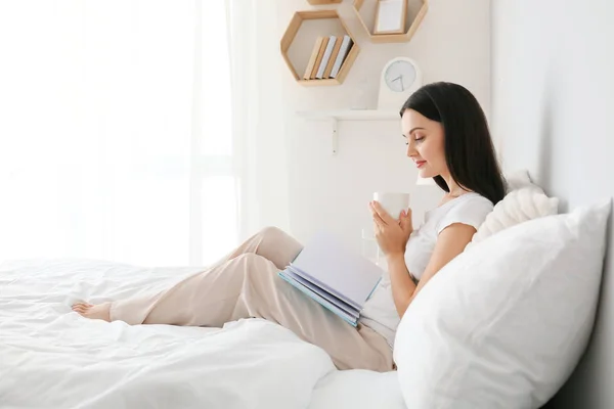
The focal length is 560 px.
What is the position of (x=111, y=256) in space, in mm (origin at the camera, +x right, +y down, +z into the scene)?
(-994, 262, 2822)

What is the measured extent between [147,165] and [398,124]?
1.27 m

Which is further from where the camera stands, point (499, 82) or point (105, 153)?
point (105, 153)

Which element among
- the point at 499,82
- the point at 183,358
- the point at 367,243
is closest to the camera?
the point at 183,358

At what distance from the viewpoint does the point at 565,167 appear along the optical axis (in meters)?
0.86

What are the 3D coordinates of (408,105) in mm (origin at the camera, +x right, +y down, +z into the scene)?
(264, -256, 1444)

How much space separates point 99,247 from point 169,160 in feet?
1.88

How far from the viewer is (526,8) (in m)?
1.34

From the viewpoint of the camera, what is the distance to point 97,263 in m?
1.92

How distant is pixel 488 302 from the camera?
2.18ft

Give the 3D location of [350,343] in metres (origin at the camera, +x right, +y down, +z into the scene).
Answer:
(0.09, 0.29, 1.18)

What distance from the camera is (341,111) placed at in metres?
2.52

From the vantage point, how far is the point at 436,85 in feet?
4.59

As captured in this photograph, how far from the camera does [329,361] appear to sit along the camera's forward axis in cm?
106

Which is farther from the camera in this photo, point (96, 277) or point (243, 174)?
point (243, 174)

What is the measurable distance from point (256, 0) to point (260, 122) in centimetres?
60

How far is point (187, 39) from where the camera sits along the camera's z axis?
9.08ft

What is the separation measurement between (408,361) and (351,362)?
41 centimetres

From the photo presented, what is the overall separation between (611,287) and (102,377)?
679 millimetres

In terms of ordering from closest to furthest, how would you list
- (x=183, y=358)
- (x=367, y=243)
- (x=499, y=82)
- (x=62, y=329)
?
(x=183, y=358) < (x=62, y=329) < (x=499, y=82) < (x=367, y=243)

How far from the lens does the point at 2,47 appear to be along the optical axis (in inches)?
115

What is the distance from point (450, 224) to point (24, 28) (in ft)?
8.64

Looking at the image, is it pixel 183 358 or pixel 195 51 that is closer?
pixel 183 358
